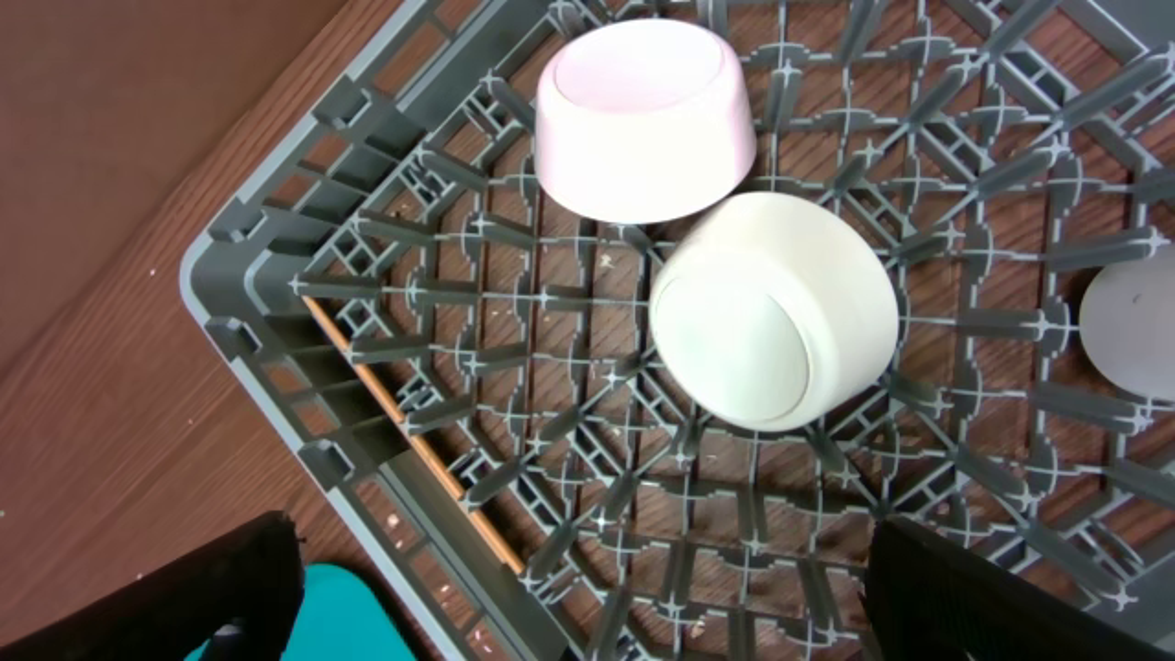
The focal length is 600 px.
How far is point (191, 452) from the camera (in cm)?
47.7
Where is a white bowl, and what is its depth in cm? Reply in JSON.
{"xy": [773, 303], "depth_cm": 24.8}
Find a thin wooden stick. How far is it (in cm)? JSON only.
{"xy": [516, 562], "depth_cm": 38.5}
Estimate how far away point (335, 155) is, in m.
0.362
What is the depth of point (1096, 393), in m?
0.316
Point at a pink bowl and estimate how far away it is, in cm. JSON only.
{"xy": [647, 129], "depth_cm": 26.4}
